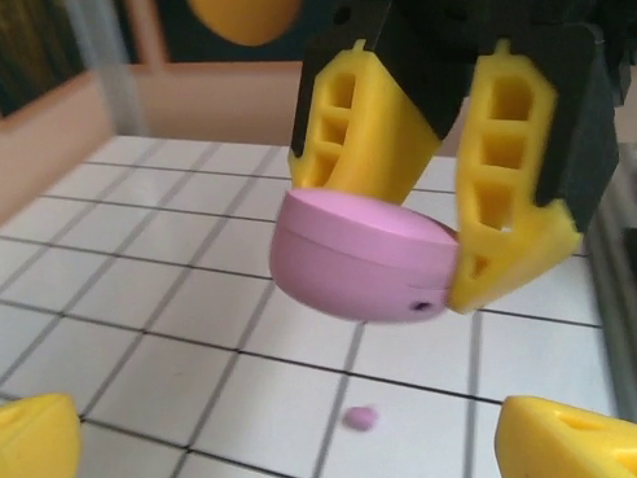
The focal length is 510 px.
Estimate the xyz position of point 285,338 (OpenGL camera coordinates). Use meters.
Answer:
(-0.031, -0.091, -0.468)

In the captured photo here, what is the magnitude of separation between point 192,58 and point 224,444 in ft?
2.044

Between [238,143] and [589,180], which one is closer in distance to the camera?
[589,180]

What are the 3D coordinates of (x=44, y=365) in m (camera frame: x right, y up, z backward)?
(-0.254, -0.118, -0.456)

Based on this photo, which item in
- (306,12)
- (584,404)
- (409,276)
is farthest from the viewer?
(306,12)

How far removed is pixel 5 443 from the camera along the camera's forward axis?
0.069 meters

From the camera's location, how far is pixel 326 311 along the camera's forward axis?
0.122 m

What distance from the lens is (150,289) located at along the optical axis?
1.749ft

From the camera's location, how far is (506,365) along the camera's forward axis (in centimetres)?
43.2

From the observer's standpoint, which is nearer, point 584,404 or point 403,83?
point 403,83

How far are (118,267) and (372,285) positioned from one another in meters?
0.511

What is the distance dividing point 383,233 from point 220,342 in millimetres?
384

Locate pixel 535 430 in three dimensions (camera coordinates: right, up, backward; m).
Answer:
(0.034, -0.030, -0.082)

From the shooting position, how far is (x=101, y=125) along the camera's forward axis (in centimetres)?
85.2

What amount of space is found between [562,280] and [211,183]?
447mm

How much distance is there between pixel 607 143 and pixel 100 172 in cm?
74.7

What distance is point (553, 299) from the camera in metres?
0.489

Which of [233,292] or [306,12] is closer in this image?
[233,292]

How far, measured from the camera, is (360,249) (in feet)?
0.372

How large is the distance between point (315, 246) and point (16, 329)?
0.495 meters

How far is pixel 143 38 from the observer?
80.2 cm

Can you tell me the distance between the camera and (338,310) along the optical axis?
12.0 centimetres

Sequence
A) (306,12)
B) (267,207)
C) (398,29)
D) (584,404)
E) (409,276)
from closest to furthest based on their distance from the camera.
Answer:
(409,276) → (398,29) → (584,404) → (267,207) → (306,12)
